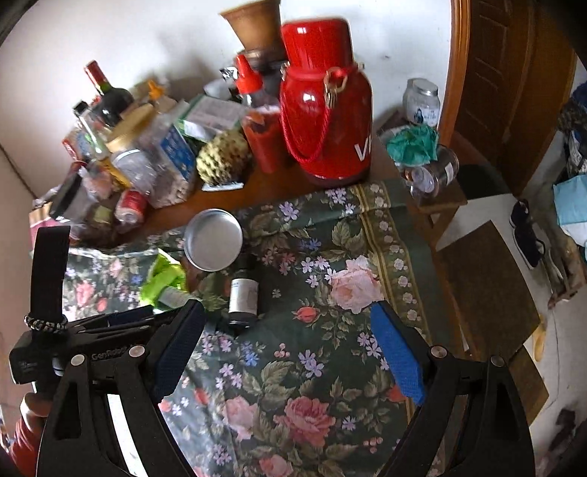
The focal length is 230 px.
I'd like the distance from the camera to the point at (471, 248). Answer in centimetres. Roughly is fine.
46 cm
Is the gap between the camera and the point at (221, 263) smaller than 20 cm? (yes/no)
No
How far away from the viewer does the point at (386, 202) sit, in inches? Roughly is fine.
10 in
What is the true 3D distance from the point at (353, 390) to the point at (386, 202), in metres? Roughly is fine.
0.20 m
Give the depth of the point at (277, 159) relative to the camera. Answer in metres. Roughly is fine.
0.31 m
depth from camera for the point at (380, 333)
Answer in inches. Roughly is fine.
4 in
